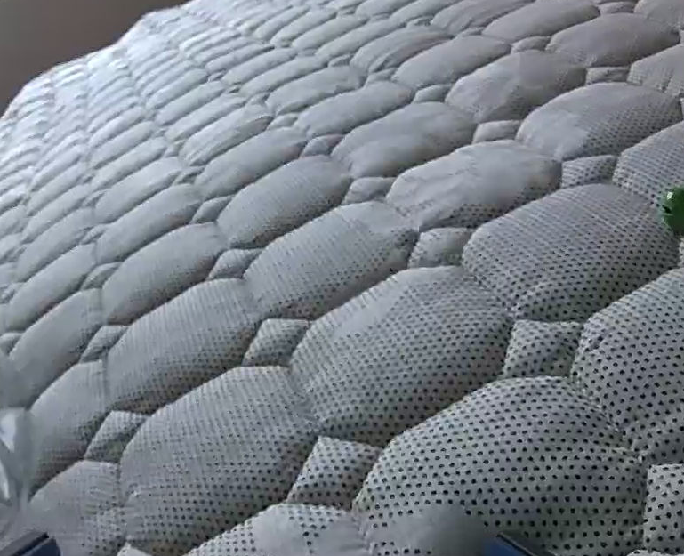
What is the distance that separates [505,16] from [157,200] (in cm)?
27.2

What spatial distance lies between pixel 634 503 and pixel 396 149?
228 millimetres

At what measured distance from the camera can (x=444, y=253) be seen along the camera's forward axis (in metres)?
0.248

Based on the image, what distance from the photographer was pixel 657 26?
0.342 m

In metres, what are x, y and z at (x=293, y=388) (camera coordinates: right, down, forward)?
(-0.016, 0.037, 0.221)

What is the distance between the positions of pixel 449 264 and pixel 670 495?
0.124m

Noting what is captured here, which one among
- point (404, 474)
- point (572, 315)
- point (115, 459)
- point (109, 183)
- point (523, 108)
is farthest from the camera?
point (109, 183)

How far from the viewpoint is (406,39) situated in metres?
0.468

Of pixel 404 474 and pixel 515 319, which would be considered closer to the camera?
pixel 404 474

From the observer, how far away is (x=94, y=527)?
20.2cm

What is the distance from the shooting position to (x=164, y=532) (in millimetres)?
190

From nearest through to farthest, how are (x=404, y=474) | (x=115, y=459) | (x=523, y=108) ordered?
(x=404, y=474) < (x=115, y=459) < (x=523, y=108)

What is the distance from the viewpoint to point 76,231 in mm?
433

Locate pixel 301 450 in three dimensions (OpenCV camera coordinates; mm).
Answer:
(-12, 52, 197)

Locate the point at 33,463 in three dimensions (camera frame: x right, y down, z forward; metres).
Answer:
(-0.127, 0.074, 0.247)

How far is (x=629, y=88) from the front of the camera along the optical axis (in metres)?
0.297

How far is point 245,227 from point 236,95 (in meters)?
0.239

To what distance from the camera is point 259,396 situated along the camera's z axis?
0.224 m

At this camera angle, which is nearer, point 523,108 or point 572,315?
point 572,315

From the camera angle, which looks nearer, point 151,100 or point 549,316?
point 549,316

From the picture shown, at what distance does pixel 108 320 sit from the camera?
31.3cm

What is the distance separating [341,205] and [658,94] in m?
0.163

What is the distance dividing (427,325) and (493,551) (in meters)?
0.104
